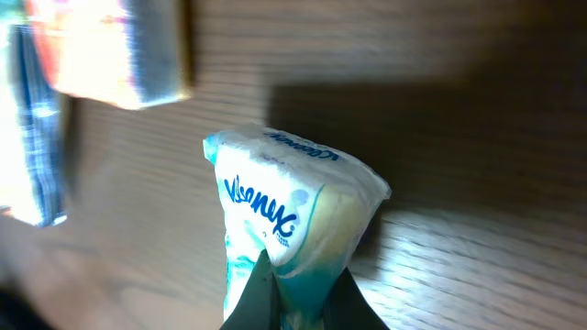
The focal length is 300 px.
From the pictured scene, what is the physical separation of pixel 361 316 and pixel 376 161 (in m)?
0.051

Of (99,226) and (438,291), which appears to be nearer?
(438,291)

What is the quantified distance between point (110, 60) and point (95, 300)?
0.256 m

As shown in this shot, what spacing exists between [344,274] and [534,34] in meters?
0.070

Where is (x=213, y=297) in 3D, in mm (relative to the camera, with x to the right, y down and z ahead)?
(-44, 76, 169)

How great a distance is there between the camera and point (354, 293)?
0.208 feet

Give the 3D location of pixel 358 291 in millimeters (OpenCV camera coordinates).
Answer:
(15, 28, 64)

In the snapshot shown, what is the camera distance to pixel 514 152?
3.00 inches

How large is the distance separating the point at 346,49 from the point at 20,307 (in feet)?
1.812

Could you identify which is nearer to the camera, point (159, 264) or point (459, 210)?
point (459, 210)

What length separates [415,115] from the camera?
0.084m

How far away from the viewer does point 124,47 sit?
0.089 meters

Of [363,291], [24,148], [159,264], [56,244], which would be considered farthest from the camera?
[56,244]

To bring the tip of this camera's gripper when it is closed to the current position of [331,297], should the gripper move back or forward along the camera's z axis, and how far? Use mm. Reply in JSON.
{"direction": "back", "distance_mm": 33}

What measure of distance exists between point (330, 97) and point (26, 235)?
13.71 inches

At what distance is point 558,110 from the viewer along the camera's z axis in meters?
0.069

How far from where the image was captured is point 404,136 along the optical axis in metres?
0.088

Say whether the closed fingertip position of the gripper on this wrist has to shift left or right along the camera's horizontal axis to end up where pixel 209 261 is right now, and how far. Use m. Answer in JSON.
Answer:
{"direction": "left", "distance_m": 0.043}

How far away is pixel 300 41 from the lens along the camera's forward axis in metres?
0.093

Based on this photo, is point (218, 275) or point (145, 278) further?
point (145, 278)

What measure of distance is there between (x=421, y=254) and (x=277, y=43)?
8.4cm

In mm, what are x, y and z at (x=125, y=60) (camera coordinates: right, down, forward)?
(-51, -32, 91)

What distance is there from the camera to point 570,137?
0.070 metres

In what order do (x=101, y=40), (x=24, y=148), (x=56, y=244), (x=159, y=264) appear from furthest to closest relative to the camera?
(x=56, y=244) → (x=159, y=264) → (x=24, y=148) → (x=101, y=40)

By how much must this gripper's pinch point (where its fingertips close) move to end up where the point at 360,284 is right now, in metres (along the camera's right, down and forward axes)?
(0.027, 0.012, 0.020)

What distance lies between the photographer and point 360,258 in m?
0.111

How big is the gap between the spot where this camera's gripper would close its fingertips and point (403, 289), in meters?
0.043
